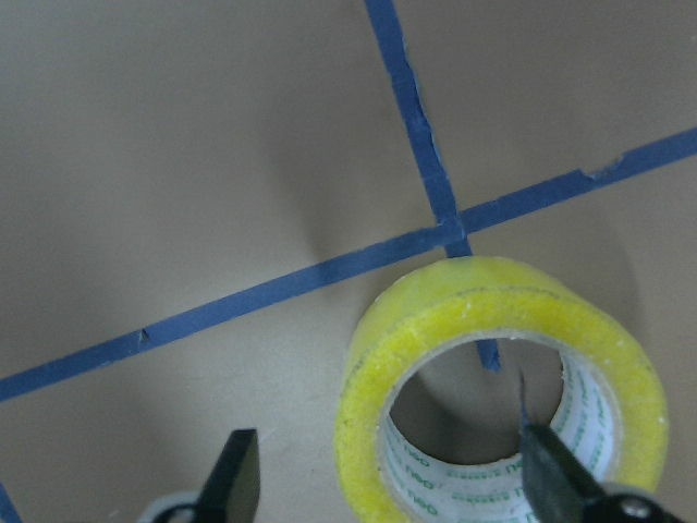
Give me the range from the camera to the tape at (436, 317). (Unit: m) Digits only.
0.161
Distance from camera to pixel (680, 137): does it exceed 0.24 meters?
nope
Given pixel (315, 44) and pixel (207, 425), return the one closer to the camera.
pixel (315, 44)
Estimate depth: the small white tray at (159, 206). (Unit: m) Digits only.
small white tray not visible
